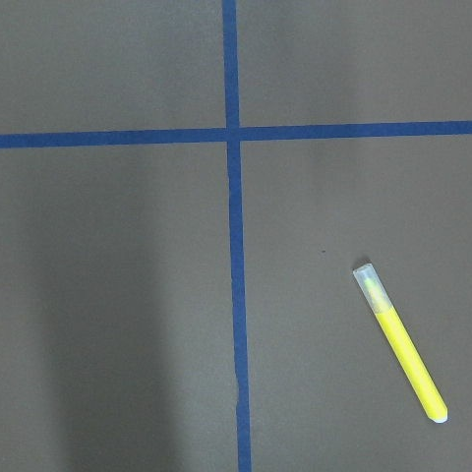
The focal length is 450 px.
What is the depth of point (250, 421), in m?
0.35
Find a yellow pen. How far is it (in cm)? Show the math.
Position in the image: (398, 338)
Opposite edges: (361, 266), (442, 422)
Apparent size = √((442 - 361)² + (422 - 266)²) = 176 px
Actual size ≈ 13.7 cm
Distance from the camera = focal length · actual size / apparent size = 450 · 13.7 / 176 = 35.0 cm
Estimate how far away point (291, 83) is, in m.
0.34
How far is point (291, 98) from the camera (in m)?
0.34
